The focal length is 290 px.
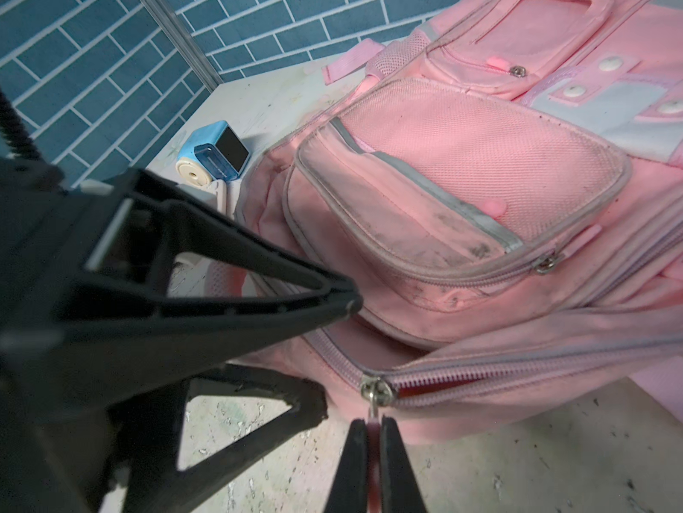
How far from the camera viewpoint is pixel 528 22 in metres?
0.257

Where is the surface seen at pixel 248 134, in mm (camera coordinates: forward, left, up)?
(523, 159, 197)

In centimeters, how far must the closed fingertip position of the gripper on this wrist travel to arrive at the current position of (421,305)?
7.4

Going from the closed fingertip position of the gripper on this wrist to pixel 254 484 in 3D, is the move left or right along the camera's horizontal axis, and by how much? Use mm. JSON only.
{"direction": "left", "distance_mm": 68}

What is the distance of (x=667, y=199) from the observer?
0.399 feet

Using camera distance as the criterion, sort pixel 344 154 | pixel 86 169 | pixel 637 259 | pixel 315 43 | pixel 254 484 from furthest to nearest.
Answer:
pixel 86 169
pixel 315 43
pixel 344 154
pixel 254 484
pixel 637 259

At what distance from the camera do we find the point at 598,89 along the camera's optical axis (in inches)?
7.31

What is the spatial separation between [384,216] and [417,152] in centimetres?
6.3

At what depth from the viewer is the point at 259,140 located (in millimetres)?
488

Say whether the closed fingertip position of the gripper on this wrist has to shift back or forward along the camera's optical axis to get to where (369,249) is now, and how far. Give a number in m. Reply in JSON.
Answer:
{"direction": "forward", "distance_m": 0.076}

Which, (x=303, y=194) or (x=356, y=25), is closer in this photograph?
(x=303, y=194)

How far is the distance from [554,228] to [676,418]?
0.336 ft

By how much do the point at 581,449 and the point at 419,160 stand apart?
0.186 m

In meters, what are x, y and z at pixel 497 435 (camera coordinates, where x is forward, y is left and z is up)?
(0.151, -0.088, -0.093)

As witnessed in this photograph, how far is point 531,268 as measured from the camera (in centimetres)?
13.7

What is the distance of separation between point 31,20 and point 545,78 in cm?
79.4

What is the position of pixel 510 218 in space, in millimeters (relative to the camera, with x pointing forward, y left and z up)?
(154, -95, 20)

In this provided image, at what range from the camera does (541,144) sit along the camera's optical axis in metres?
0.174

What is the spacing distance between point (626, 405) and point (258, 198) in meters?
0.259

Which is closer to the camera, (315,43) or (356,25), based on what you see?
(356,25)

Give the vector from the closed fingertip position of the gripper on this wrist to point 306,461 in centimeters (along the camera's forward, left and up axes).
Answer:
(9.7, 3.2, -7.3)

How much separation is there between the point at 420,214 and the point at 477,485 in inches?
5.69

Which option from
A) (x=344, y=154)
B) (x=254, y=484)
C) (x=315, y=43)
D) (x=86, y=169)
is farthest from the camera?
(x=86, y=169)

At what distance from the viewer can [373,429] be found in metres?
0.087

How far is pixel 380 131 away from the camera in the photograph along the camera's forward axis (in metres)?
0.245

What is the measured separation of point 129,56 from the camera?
25.69 inches

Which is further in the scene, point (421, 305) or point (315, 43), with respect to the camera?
point (315, 43)
